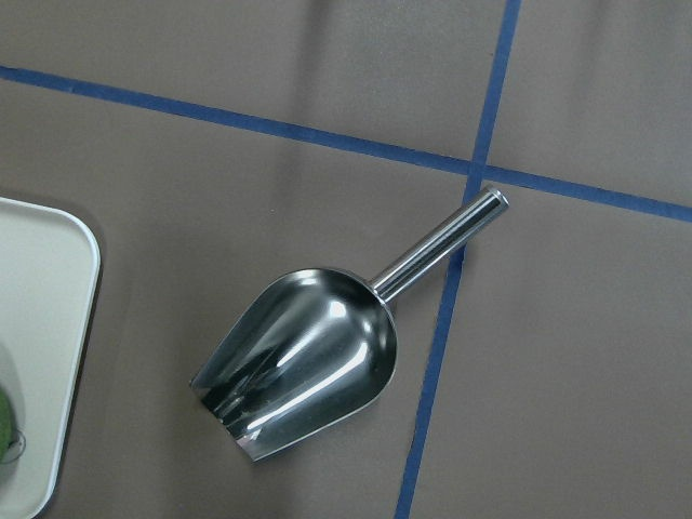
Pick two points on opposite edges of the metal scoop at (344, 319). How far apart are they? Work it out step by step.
Physical size ≈ 19.5 cm
Endpoints: (231, 433), (439, 225)
Apparent size = √((439 − 231)² + (433 − 225)²) = 294 px
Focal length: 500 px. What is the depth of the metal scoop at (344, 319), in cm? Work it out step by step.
Distance = focal length × physical size / apparent size = 500 × 19.5 / 294 = 33.2 cm
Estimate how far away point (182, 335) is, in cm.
35.1
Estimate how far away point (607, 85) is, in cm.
34.6
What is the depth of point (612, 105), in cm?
34.6
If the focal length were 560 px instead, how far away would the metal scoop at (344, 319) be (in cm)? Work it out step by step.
Distance = focal length × physical size / apparent size = 560 × 19.5 / 294 = 37.1 cm
